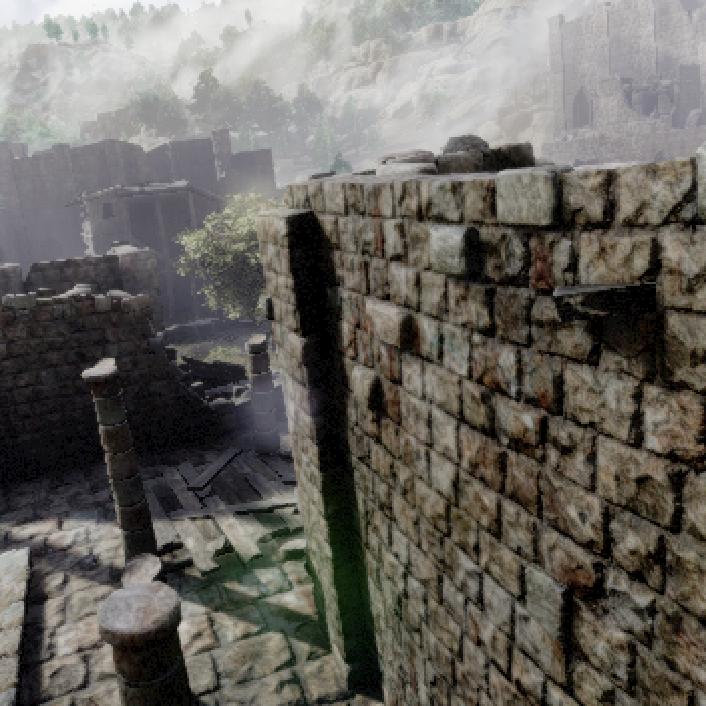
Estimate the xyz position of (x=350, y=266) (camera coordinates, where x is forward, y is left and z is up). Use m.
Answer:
(6.97, 0.06, 0.96)

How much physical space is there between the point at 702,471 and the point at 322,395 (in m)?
5.06

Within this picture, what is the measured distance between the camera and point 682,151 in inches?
1840

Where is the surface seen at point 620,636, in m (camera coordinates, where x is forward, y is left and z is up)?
(4.45, -1.61, -1.73)

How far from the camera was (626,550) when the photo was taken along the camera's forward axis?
4229mm

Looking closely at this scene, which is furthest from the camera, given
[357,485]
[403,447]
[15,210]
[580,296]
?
[15,210]

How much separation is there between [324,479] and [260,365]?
7.52 metres

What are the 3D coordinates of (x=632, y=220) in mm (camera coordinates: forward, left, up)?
(3629, -1464, 730)

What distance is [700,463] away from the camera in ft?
11.8

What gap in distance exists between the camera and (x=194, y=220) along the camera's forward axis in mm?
42358

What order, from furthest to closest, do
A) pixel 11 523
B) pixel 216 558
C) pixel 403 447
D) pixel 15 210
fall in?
pixel 15 210 > pixel 11 523 > pixel 216 558 > pixel 403 447

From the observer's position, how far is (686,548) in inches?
150

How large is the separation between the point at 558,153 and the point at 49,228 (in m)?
52.2

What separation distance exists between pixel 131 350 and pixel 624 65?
6668cm

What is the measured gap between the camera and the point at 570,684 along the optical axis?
5.04 m

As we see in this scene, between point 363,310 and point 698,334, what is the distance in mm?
3889

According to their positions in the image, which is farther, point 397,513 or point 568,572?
point 397,513

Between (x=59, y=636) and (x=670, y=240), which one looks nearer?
(x=670, y=240)

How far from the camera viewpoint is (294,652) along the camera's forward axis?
10.0m

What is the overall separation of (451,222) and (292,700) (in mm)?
7205

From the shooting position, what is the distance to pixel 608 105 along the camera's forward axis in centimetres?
5969

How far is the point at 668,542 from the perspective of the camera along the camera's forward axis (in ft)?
12.8

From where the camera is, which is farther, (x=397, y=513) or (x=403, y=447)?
(x=397, y=513)
